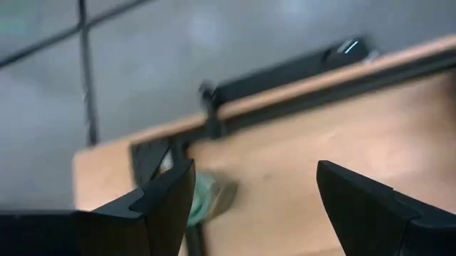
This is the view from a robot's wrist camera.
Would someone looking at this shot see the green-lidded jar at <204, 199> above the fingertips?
no
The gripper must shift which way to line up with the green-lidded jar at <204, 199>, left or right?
left
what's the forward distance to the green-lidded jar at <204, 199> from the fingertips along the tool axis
11.6 cm
